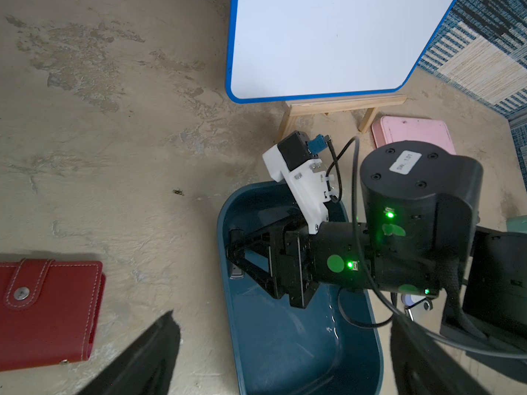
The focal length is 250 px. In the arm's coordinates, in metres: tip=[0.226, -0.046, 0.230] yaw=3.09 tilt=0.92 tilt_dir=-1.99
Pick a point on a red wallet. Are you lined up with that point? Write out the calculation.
Red wallet: pixel (19, 312)
Going straight down, the gripper lands at: (205, 303)
Gap right in the image ≈ -0.148 m
Gap up in the image ≈ -0.004 m
Image right, in the arm's axes = (cos(yaw), sin(yaw)) = (cos(3.09), sin(3.09)) = (-0.999, 0.052)
Image up, in the arm's axes = (-sin(yaw), cos(yaw)) = (-0.052, -0.999)
Move = gap right × image right + gap up × image up = -0.148 × (-0.999, 0.052) + (-0.004) × (-0.052, -0.999) = (0.148, -0.004) m
Target = tip + move = (0.226, -0.046) + (0.148, -0.004) = (0.374, -0.050) m
Distance to move = √(0.148² + (-0.004)²) = 0.148 m
Lined up (within 0.02 m)? 0.148 ≥ 0.02, so no
